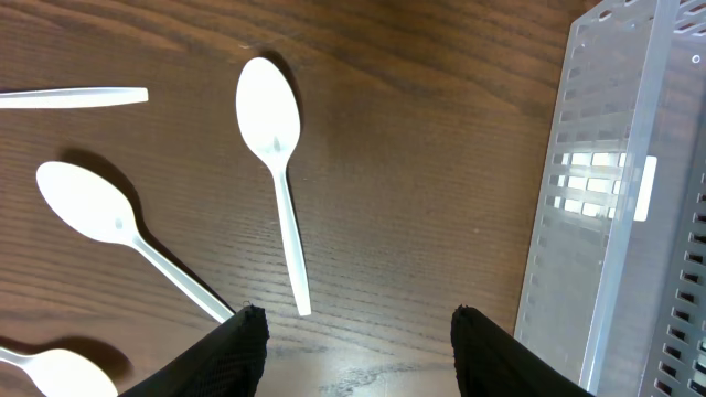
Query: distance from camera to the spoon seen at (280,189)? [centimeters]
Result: The camera is 23.5 centimeters from the spoon seen at (280,189).
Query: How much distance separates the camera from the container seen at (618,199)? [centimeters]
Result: Around 16.3 centimeters.
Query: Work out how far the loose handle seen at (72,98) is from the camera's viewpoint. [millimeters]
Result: About 221 millimeters.
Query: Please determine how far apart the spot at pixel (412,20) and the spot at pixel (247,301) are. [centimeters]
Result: They're about 21.5 centimeters apart.
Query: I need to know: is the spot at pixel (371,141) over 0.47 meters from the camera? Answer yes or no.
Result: no
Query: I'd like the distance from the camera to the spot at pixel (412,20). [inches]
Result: That's 8.9 inches.
